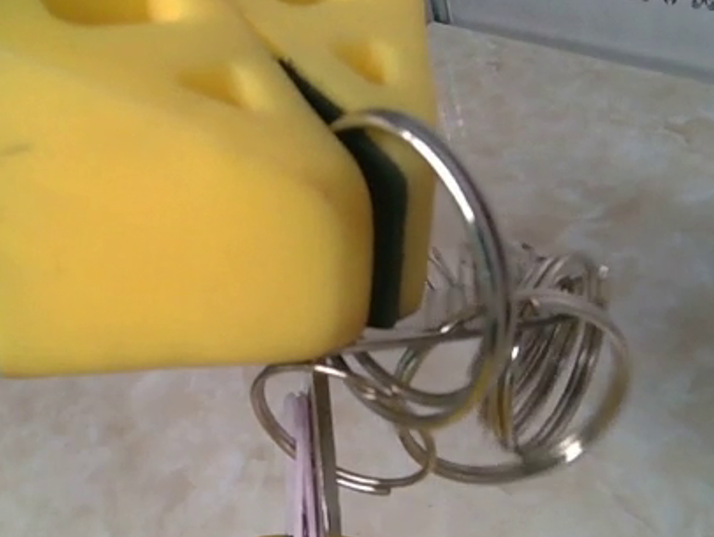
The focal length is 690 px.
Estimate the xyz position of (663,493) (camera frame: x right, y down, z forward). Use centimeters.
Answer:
(14.3, 10.5, 32.6)

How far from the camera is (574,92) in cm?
61.1

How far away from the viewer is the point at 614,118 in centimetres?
56.5

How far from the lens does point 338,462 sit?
387 mm

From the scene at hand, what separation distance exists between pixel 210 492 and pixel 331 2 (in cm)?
37.5

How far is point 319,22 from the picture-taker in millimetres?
62

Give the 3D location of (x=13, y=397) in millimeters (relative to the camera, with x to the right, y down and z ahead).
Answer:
(-268, 99, 513)

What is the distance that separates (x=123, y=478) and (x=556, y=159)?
388mm

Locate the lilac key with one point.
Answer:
[301,504]

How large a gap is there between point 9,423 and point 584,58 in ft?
1.874

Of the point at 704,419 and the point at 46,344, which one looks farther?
the point at 704,419

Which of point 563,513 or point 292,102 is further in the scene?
point 563,513

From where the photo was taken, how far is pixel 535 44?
0.690 meters

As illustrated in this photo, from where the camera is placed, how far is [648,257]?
0.443 meters

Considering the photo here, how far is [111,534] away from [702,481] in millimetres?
317

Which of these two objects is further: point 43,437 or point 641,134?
point 641,134

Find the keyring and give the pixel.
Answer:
(468, 224)

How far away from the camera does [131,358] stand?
5.7 centimetres

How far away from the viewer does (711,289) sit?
41.0 cm
